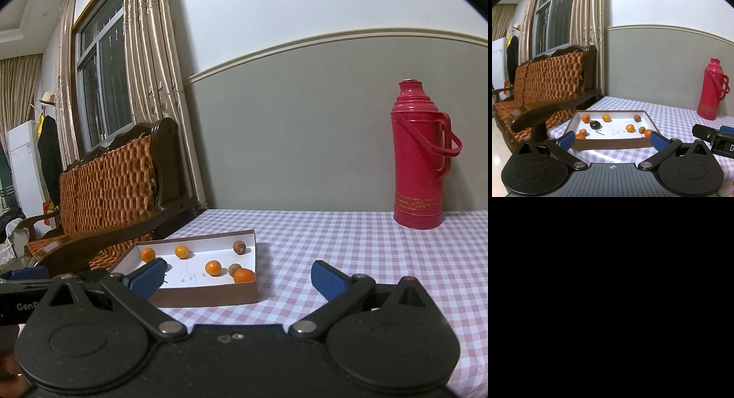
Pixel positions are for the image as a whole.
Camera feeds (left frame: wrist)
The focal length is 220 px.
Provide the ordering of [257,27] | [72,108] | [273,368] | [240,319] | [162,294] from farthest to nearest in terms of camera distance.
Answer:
[72,108] > [257,27] > [162,294] > [240,319] > [273,368]

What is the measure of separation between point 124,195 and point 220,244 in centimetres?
60.5

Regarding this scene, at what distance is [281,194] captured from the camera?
2.572 feet

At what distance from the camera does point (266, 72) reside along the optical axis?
0.662 metres

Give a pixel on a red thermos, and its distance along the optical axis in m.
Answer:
(419, 153), 0.387 m

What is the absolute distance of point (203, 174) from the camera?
3.102 ft

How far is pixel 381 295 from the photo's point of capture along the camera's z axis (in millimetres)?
75

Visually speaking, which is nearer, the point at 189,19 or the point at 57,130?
the point at 189,19

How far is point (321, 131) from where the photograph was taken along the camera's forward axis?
640 millimetres

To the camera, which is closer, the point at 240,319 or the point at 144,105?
the point at 240,319

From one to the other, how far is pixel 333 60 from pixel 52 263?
37.44 inches

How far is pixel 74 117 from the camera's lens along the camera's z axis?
1.557m

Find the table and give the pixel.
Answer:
(351, 245)

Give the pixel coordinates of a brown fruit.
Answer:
[239,246]

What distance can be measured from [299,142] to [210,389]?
72.6cm

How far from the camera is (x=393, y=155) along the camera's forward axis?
21.25 inches

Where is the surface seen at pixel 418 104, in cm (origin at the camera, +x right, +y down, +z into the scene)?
(41.6, -23.4, 36.0)

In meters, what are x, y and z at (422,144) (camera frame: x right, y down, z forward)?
(0.414, -0.141, 0.374)

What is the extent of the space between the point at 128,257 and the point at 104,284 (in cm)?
51.6

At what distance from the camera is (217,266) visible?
0.447 meters
